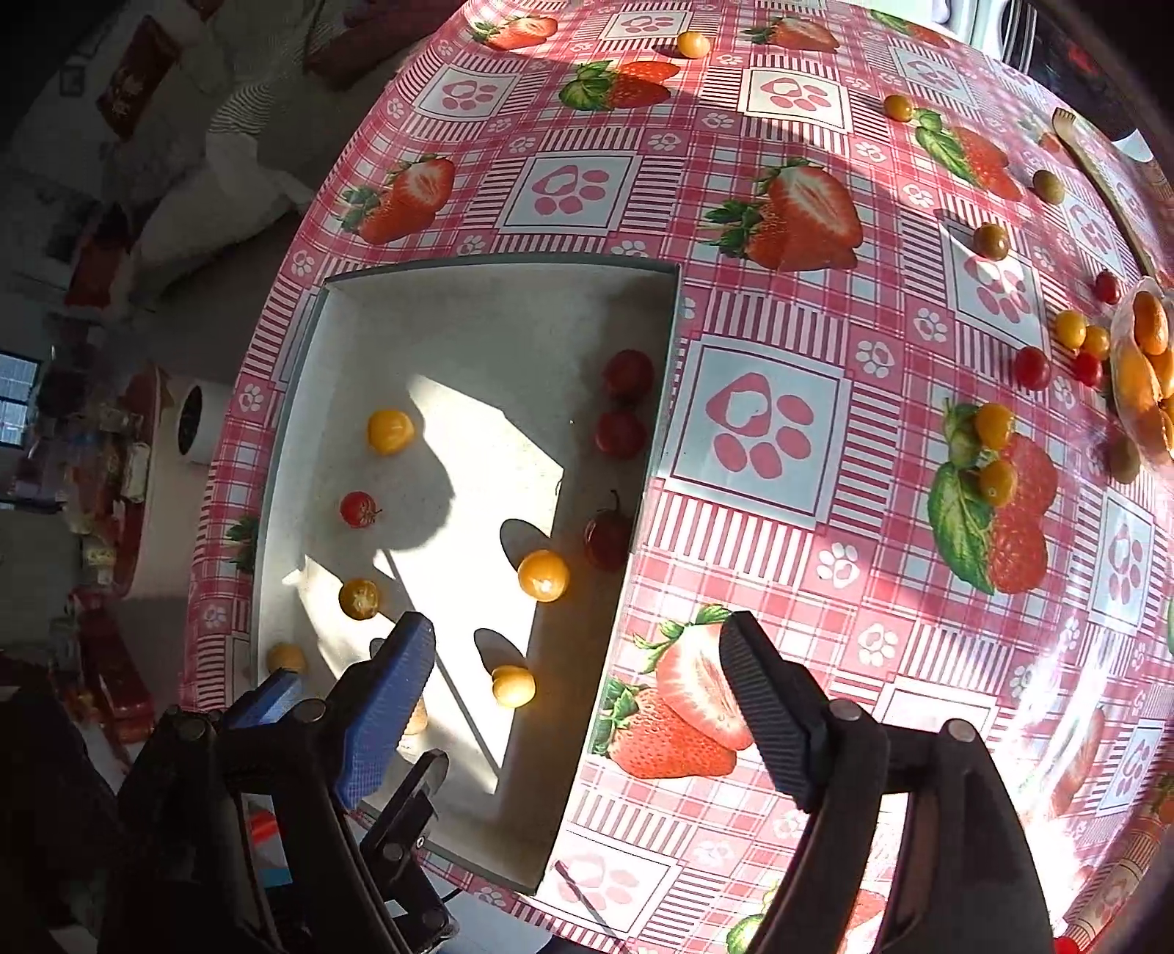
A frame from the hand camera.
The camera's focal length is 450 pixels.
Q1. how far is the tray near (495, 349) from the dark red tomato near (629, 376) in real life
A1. Around 7.7 cm, point to point.

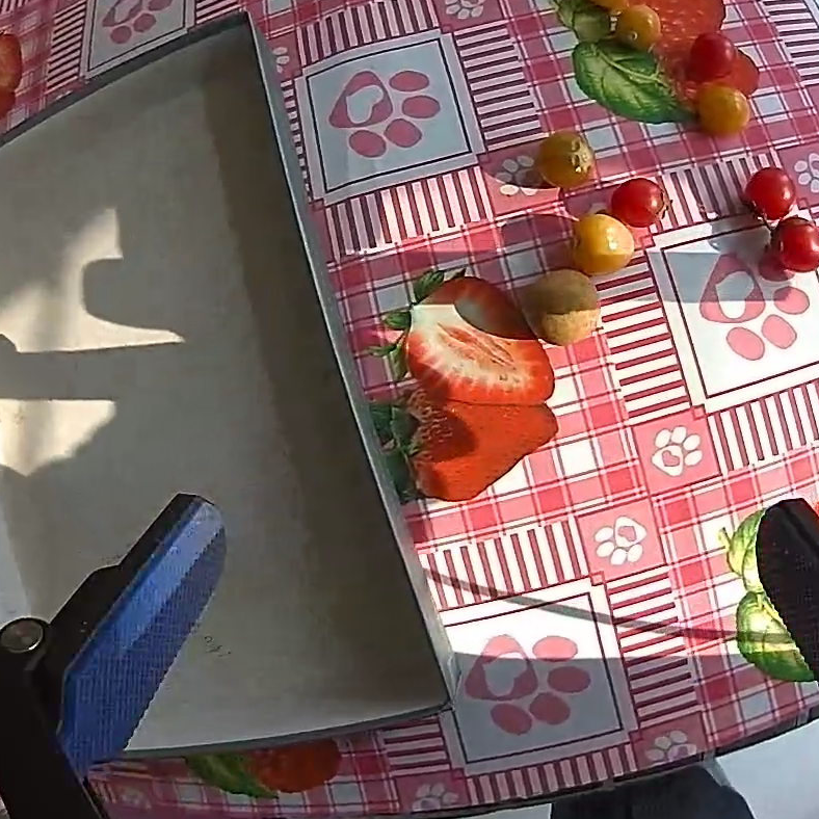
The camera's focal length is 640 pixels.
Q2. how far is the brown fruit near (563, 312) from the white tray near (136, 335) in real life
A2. Around 18.6 cm, point to point.

